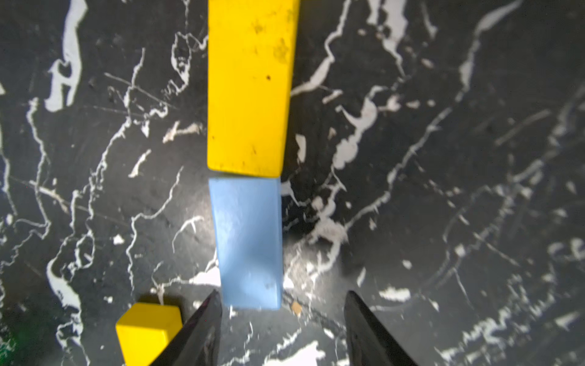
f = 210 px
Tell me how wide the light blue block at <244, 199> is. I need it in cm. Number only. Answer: 2.9
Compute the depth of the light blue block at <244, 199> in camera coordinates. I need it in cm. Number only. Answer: 8.4
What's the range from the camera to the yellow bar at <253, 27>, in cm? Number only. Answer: 6.8
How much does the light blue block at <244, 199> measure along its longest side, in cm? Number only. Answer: 5.9
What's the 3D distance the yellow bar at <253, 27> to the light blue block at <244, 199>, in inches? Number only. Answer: 2.2
